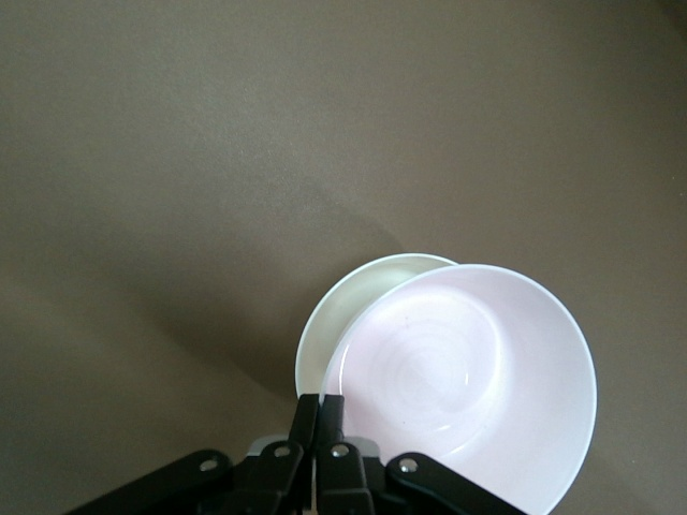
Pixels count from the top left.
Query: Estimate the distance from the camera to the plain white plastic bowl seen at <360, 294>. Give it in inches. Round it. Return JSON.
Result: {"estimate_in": 9}
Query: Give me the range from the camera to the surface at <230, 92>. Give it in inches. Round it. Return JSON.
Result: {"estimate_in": 9}
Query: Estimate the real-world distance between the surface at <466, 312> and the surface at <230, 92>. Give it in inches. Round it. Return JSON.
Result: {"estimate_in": 7}
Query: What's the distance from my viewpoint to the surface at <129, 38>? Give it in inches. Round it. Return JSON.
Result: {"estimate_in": 8}
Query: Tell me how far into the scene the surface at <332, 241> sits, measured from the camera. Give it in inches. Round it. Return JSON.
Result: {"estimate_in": 10}
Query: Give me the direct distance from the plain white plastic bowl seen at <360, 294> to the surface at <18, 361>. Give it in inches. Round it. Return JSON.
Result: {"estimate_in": 7}
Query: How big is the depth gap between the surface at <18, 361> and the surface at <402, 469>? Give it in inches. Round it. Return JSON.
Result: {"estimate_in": 4}
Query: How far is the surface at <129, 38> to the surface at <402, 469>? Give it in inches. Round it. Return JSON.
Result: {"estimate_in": 9}
